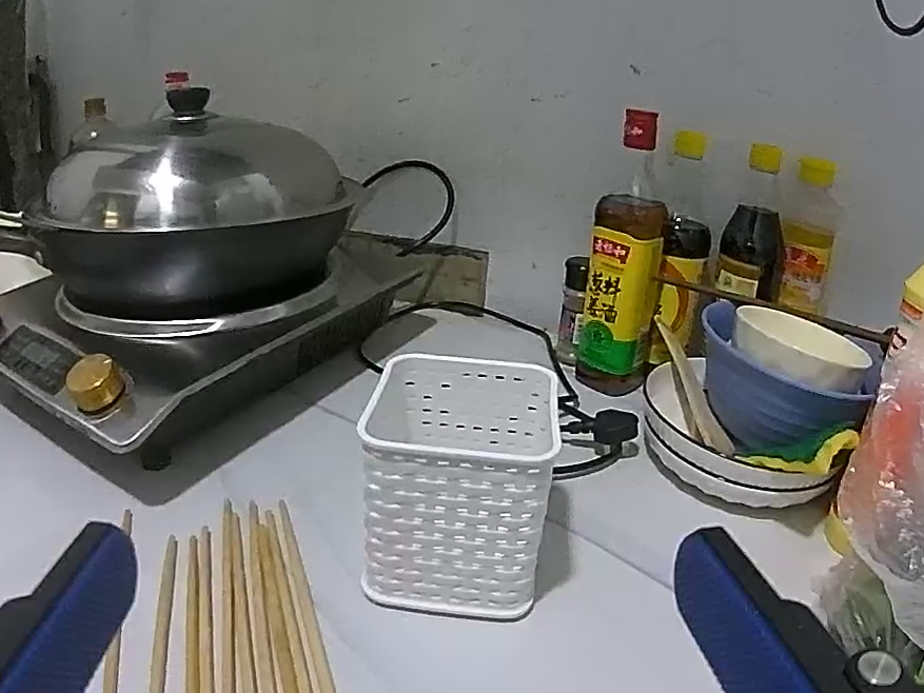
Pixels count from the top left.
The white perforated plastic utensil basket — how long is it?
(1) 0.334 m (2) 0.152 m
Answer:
(2) 0.152 m
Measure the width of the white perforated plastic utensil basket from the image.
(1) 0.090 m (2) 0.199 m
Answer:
(1) 0.090 m
